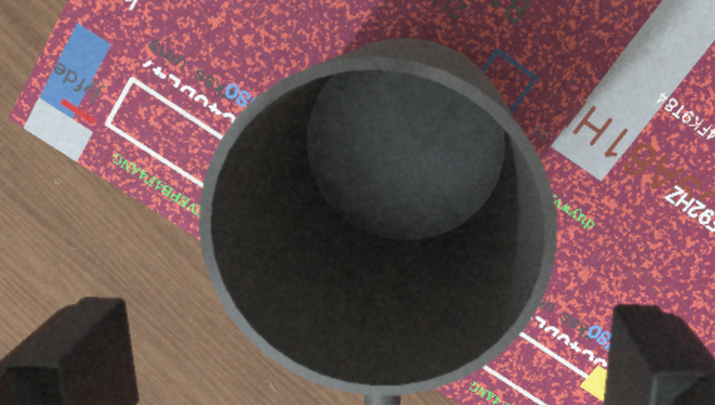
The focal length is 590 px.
[INFO] the surface at 646,206 to the surface at 396,211 straight line: 11 cm
[INFO] viewer distance to the mug at 380,223: 26 cm
[INFO] measured depth of the surface at 386,33: 23 cm
[INFO] the mug at 380,223–the surface at 488,315 distance: 10 cm
[INFO] the surface at 396,211 z distance from camera: 25 cm
